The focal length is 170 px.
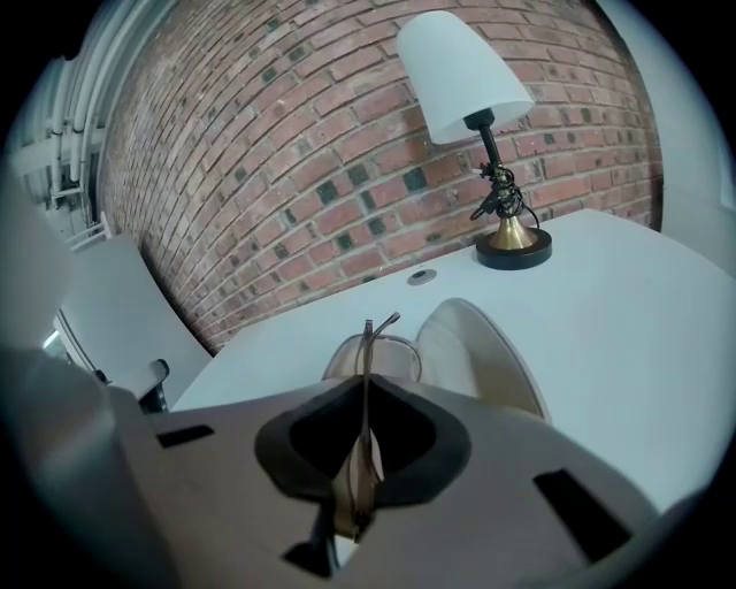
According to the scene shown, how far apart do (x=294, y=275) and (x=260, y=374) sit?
27.1cm

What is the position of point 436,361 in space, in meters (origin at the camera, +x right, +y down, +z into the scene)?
(0.059, 0.060, 0.138)

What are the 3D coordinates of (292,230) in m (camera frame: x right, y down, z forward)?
(-0.186, -0.151, 0.397)

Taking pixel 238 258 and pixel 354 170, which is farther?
pixel 238 258

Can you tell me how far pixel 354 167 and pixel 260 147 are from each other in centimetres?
24.0

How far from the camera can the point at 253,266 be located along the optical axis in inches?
18.42

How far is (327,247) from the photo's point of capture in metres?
0.41

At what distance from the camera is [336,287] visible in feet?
1.51

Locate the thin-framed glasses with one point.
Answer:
[369, 338]

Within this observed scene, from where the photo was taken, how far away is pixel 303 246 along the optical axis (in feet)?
1.36

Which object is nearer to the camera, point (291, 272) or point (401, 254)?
point (401, 254)

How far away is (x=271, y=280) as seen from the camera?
0.48 m

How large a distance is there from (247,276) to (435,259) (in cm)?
54.7

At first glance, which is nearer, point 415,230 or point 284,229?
point 415,230

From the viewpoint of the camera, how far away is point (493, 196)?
214 mm

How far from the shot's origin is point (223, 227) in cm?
41.3

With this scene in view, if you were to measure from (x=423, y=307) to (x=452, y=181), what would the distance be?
0.27 m

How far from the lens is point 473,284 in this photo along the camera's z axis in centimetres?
23.6
